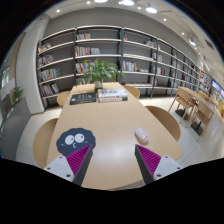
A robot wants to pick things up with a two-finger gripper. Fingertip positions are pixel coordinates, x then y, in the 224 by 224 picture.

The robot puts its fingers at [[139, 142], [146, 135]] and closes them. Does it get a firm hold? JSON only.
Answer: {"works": true}

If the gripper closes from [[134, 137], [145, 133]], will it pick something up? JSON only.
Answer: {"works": true}

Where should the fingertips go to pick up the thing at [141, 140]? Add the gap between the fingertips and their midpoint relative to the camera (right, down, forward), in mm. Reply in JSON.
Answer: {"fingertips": [[136, 141], [150, 139]], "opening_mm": 81, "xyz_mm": [163, 150, 415]}

